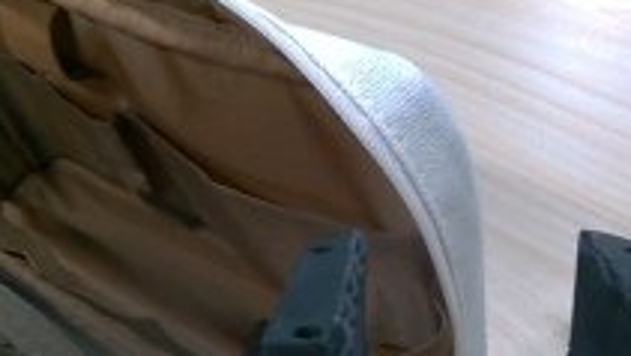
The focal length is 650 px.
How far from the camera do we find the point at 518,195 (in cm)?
22.6

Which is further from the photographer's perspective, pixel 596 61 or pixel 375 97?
pixel 596 61

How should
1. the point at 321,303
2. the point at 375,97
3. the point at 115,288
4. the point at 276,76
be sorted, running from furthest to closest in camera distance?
the point at 115,288
the point at 276,76
the point at 375,97
the point at 321,303

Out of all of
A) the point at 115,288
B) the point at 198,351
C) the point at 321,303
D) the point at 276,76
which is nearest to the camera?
the point at 321,303

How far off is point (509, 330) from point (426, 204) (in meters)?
0.092

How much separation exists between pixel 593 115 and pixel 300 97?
0.150 metres

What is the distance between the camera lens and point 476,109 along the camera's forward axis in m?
0.264

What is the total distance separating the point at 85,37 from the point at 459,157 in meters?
0.118

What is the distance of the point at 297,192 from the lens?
16.4 centimetres

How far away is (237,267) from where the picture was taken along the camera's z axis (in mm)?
221

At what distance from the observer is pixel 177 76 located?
0.173 meters

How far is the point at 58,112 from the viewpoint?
249 mm

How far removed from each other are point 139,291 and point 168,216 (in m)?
0.028

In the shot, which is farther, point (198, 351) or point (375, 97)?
point (198, 351)

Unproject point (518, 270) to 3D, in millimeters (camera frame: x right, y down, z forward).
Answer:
(66, 30, 203)

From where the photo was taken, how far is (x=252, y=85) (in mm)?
153

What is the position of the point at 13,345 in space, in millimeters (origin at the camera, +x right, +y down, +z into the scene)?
(-75, 43, 174)

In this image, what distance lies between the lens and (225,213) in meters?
0.197

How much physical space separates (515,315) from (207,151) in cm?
10.3

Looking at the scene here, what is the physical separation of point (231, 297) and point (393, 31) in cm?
16.2

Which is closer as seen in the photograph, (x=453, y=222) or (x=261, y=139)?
(x=453, y=222)

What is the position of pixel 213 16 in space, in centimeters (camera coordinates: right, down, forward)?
(-2.1, -3.4, 14.9)

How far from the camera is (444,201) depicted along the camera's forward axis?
0.390 feet
